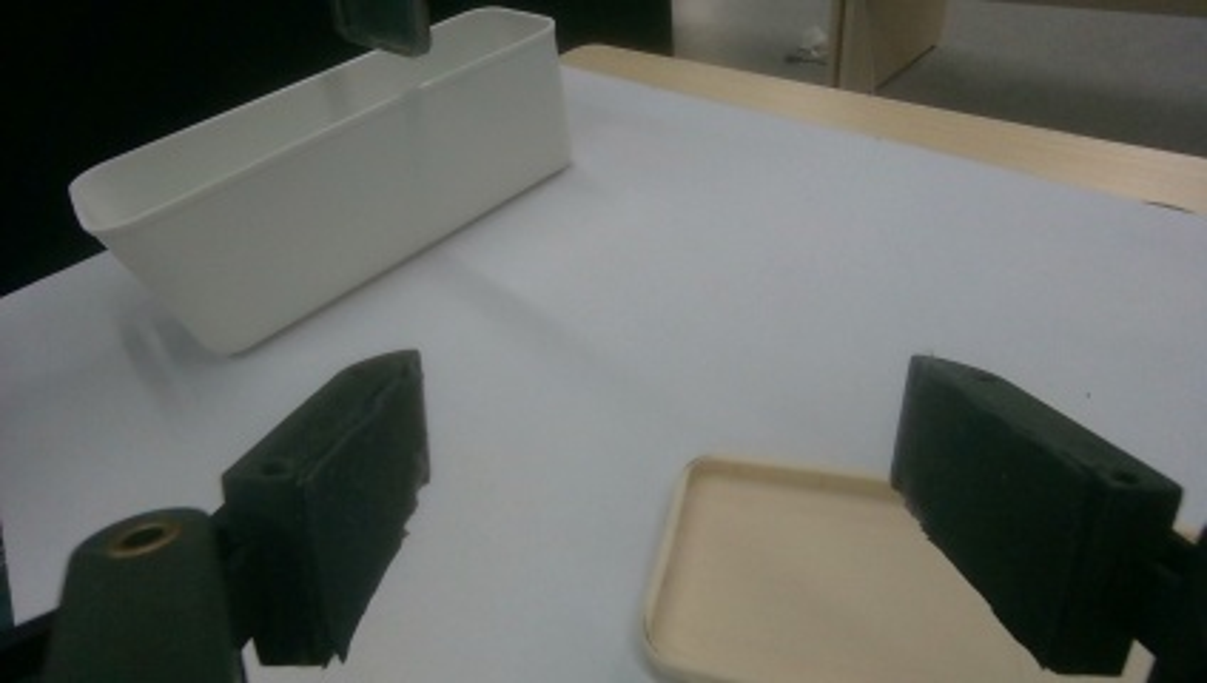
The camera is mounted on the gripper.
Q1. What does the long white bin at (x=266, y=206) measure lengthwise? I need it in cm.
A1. The length of the long white bin at (x=266, y=206) is about 26.1 cm.

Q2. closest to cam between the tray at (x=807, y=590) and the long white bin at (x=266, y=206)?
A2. Checking the tray at (x=807, y=590) against the long white bin at (x=266, y=206), the one with less depth is the tray.

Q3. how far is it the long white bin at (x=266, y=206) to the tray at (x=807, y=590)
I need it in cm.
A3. The distance separating the long white bin at (x=266, y=206) and the tray at (x=807, y=590) is roughly 30.7 cm.

